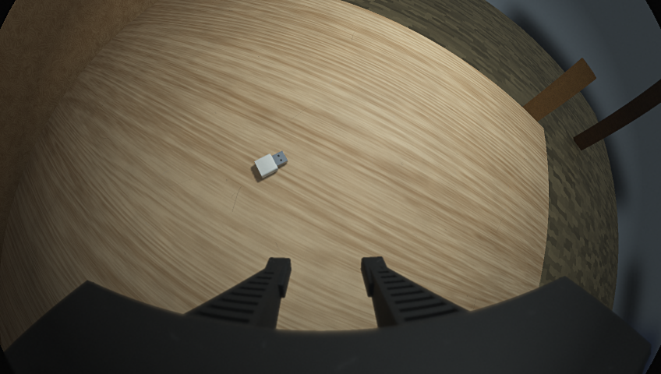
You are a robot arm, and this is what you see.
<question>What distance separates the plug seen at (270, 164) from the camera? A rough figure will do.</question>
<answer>approx. 21 cm</answer>
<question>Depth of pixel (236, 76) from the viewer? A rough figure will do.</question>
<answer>approx. 24 cm</answer>
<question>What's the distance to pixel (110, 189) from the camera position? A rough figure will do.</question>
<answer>approx. 18 cm</answer>
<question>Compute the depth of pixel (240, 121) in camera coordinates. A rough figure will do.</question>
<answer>approx. 22 cm</answer>
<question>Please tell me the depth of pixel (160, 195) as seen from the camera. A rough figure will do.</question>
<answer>approx. 19 cm</answer>
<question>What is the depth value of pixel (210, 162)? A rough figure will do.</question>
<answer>approx. 21 cm</answer>
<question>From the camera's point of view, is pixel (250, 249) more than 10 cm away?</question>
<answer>yes</answer>
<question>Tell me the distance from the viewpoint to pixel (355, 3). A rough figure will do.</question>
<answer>approx. 139 cm</answer>
